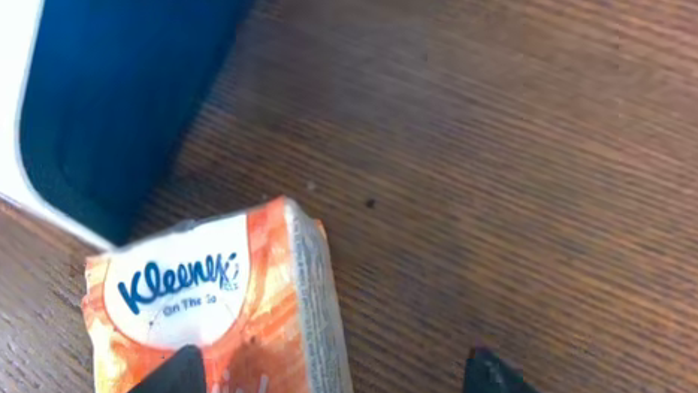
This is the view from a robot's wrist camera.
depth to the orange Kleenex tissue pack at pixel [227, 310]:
96 mm
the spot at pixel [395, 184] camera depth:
128 mm
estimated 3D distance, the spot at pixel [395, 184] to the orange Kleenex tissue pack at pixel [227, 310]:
55 mm
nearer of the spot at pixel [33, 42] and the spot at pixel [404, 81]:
The spot at pixel [33, 42]
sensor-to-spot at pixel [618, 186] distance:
118 mm
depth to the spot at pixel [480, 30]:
135 mm
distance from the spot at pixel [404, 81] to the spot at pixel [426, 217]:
39 mm
